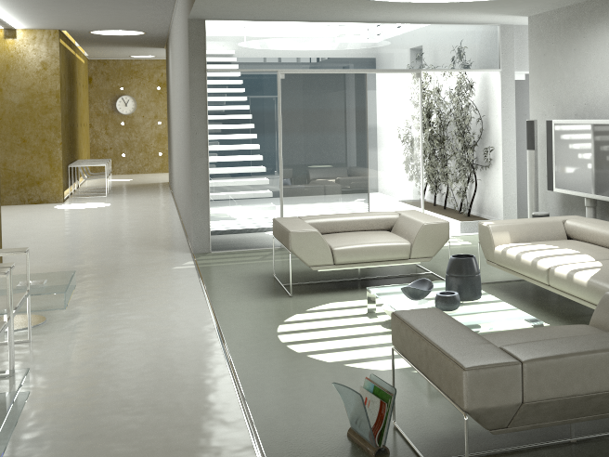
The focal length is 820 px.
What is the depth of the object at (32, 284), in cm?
627.8
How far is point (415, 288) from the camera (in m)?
5.971
